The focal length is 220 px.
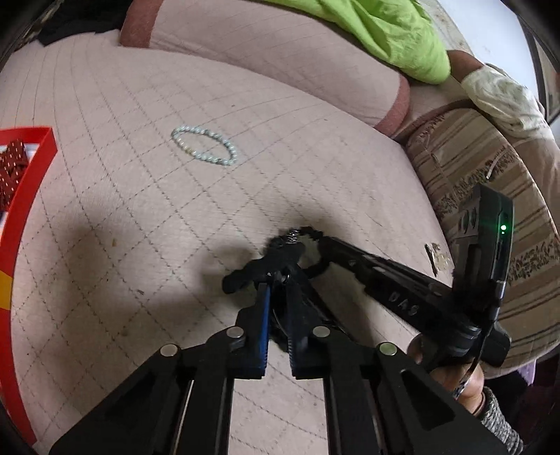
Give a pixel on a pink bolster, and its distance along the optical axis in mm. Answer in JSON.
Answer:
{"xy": [273, 59], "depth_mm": 345}

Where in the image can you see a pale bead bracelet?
(205, 144)

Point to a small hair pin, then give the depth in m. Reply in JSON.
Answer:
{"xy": [436, 257], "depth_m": 0.357}

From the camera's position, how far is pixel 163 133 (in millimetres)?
181

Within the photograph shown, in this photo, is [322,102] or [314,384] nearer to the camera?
[314,384]

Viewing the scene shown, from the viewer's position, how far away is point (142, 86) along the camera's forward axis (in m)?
0.19

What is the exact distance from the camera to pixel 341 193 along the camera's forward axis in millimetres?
280

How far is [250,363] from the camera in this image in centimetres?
6.6

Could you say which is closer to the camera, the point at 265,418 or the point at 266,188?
the point at 265,418

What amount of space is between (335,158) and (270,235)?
0.19 meters

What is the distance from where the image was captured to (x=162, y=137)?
178 millimetres

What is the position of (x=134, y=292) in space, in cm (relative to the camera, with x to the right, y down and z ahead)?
(-9.8, 3.9, 11.9)

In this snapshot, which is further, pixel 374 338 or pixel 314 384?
pixel 374 338

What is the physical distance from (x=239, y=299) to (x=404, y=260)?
0.26m

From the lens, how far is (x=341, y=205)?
0.27 metres

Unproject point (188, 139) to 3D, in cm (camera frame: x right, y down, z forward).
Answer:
(-9.3, -9.8, 19.3)

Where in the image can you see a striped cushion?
(493, 183)

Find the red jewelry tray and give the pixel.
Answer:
(25,195)

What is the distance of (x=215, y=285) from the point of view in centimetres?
15.2

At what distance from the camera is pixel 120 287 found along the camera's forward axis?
0.375ft

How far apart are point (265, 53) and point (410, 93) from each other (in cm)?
50.5

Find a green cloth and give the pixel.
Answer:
[391,31]

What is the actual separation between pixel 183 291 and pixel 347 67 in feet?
1.79
